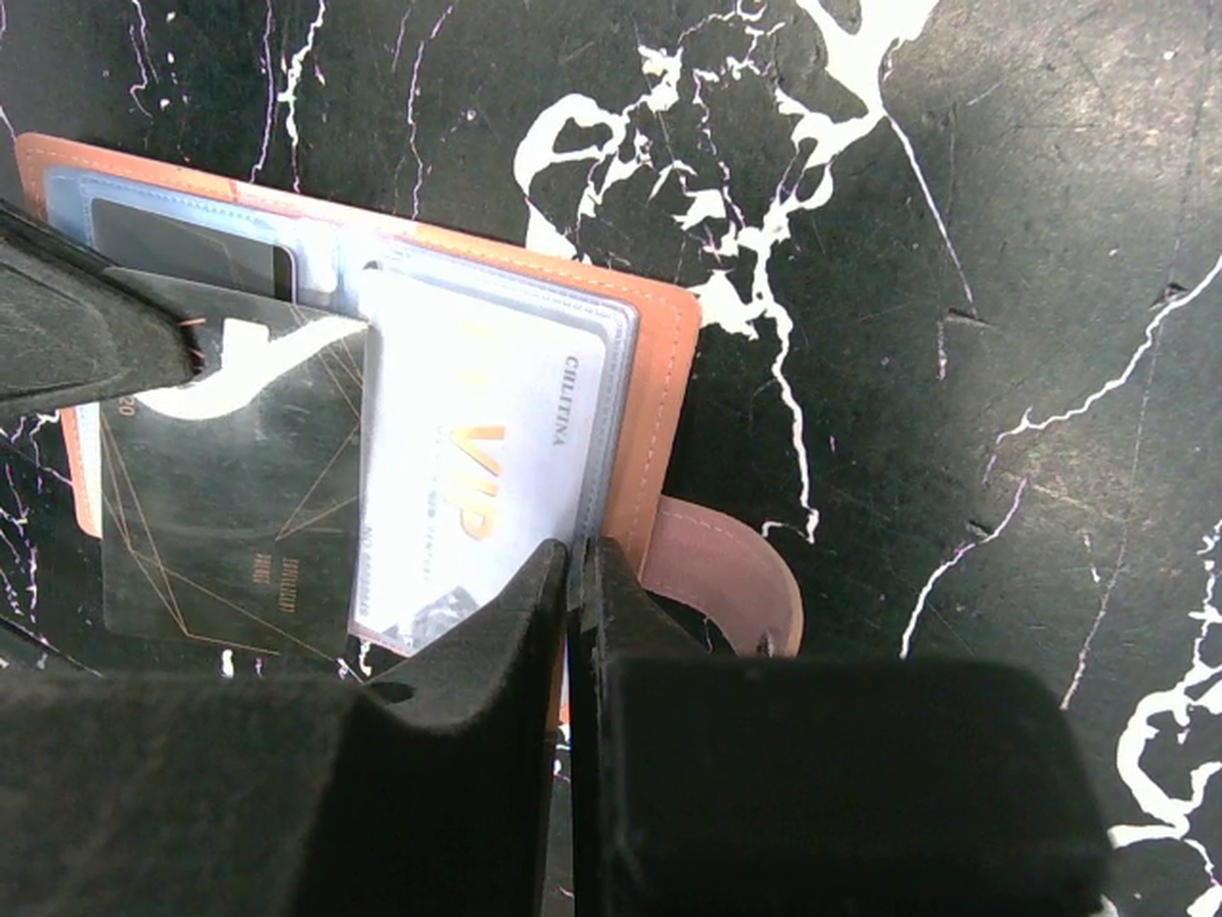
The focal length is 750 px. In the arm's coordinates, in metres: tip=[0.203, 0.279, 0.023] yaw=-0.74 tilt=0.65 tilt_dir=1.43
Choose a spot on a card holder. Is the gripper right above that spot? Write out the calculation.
Card holder: pixel (694, 554)
Where the gripper would land: (590, 530)
Offset right in the picture ≈ 0.023 m
Offset up in the picture ≈ 0.000 m
Picture right, in the arm's axes = (cos(yaw), sin(yaw)) = (cos(-0.74), sin(-0.74)) = (0.738, -0.674)
Picture up, in the arm's axes = (-sin(yaw), cos(yaw)) = (0.674, 0.738)
Move = offset right × picture right + offset up × picture up = 0.023 × (0.738, -0.674) + 0.000 × (0.674, 0.738) = (0.017, -0.016) m
New position = tip + move = (0.203, 0.279) + (0.017, -0.016) = (0.220, 0.263) m
Length of the move = √(0.017² + (-0.016)²) = 0.023 m
Lined up (within 0.02 m)? 0.023 ≥ 0.02, so no
